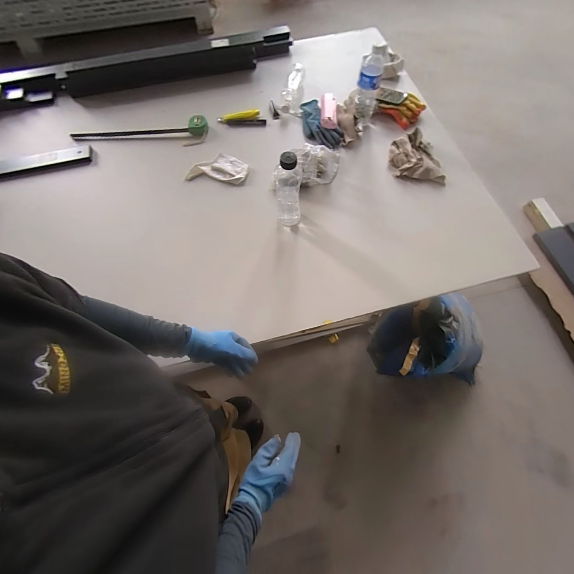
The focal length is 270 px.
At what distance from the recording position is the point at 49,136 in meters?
1.092

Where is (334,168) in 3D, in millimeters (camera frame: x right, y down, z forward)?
(155, -387, 877)

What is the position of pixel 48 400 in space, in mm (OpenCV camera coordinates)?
(-183, 87, 206)

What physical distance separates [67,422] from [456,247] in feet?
2.885

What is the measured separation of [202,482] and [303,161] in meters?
0.788

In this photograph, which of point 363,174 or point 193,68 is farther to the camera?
point 193,68

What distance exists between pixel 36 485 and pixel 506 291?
2004 millimetres

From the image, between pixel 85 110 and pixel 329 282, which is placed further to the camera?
pixel 85 110

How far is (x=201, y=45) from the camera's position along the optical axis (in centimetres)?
104.1

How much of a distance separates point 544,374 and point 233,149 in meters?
1.837

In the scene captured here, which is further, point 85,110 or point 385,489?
point 385,489

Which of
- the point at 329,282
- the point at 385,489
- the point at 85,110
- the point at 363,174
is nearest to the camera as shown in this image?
the point at 329,282

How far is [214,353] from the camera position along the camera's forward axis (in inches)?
20.73

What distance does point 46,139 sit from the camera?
1092 mm

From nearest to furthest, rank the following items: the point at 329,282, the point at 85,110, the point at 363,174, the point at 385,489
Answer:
the point at 329,282 < the point at 363,174 < the point at 85,110 < the point at 385,489

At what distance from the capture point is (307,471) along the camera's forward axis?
4.100 feet

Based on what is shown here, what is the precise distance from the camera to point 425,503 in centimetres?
120.1

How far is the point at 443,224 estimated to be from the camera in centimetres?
79.1

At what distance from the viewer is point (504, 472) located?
125.1 centimetres

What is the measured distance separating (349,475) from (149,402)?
1295 mm

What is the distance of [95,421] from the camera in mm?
227

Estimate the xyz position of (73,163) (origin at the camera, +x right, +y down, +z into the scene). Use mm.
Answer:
(-745, -431, 939)

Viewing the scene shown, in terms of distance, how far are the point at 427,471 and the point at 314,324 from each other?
110.7cm
